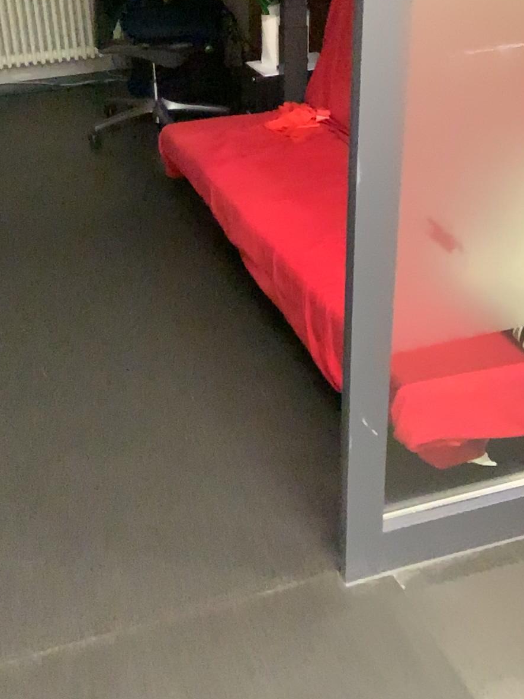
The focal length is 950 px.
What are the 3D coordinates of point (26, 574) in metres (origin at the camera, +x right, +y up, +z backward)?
(-0.49, -0.47, -1.97)

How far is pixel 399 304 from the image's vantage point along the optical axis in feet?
5.54

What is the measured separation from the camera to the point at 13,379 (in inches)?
102

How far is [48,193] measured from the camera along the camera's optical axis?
3741 mm

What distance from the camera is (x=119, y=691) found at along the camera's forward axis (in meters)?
1.74

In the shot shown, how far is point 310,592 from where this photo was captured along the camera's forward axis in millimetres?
1932

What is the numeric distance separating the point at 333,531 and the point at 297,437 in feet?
1.25

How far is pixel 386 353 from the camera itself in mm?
1704

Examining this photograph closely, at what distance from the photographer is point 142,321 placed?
2852mm

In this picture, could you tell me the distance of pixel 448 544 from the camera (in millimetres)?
1980

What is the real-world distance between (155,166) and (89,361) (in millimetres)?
1406

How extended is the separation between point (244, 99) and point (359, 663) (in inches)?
100

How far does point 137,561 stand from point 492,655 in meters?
0.72

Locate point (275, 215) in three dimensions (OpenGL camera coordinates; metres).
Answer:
(0.04, 0.37, -2.58)

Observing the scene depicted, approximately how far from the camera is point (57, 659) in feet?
5.88

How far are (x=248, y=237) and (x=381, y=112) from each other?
3.81ft

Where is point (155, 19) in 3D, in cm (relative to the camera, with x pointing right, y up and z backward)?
(-49, 151, -423)
